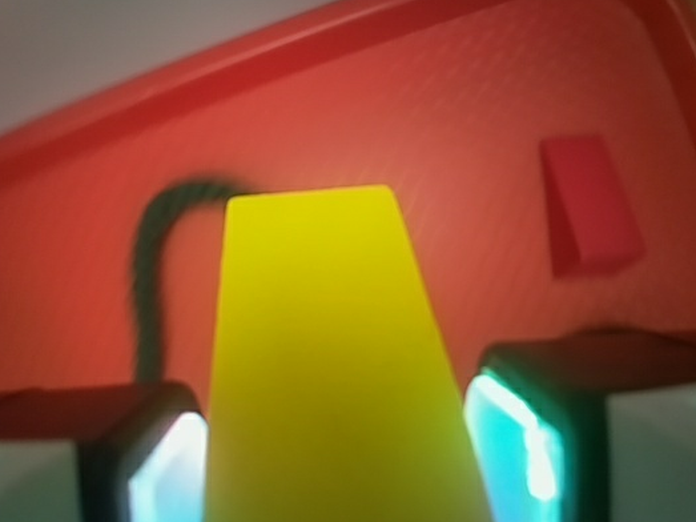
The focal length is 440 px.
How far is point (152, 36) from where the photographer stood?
0.17 m

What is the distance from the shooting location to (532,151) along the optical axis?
0.20m

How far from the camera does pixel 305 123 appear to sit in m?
0.20

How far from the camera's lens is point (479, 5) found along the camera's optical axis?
0.19 metres

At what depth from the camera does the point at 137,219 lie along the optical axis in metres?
0.20

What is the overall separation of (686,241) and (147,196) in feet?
0.83

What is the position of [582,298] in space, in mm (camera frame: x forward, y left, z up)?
(200, -108, -17)

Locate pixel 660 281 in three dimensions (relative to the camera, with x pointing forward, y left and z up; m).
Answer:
(0.201, -0.147, -0.010)

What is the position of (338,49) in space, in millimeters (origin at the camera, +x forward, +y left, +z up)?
(191, 4, 94)

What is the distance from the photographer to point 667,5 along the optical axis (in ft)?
0.60

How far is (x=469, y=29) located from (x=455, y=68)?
19 millimetres

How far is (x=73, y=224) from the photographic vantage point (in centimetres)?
19.5

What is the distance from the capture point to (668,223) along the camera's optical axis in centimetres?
20.0

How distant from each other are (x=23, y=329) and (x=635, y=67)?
0.31 meters

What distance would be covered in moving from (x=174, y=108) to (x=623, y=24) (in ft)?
0.70

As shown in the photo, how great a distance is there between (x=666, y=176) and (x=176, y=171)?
0.23 metres

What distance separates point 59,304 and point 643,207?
27.6cm

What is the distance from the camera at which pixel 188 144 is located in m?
0.19
